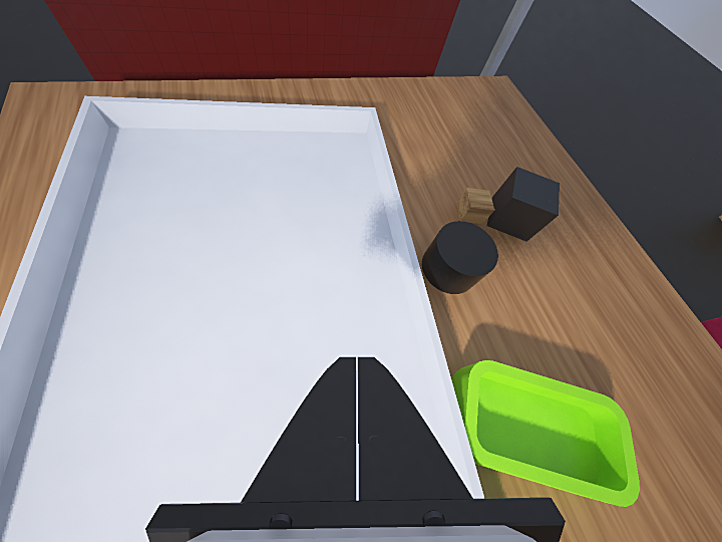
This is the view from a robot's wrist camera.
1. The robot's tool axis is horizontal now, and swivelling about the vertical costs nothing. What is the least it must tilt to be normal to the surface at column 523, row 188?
90°
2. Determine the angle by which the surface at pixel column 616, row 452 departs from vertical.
0°
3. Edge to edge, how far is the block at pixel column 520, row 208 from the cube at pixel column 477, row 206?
0.005 m
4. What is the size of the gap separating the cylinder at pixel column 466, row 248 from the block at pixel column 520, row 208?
0.047 m
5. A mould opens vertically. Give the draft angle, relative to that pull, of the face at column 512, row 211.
0°
